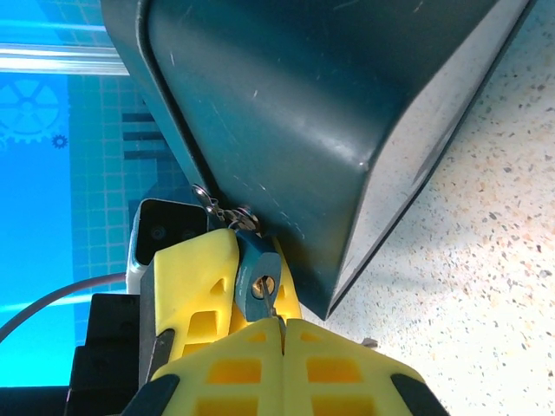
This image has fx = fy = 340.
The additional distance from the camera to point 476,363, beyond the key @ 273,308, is 9 cm.
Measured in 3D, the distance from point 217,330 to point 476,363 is 17 cm.
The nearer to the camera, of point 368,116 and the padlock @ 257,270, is point 368,116.
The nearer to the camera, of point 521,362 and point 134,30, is point 134,30.
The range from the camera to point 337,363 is 7 cm.
